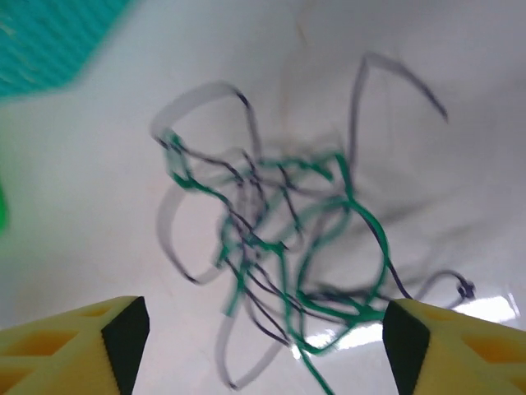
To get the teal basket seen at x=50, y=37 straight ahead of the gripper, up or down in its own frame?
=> Up.
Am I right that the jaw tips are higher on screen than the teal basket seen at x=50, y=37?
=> No.
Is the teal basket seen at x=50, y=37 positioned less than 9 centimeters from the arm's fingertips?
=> No.
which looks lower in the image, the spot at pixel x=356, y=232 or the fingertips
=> The fingertips.
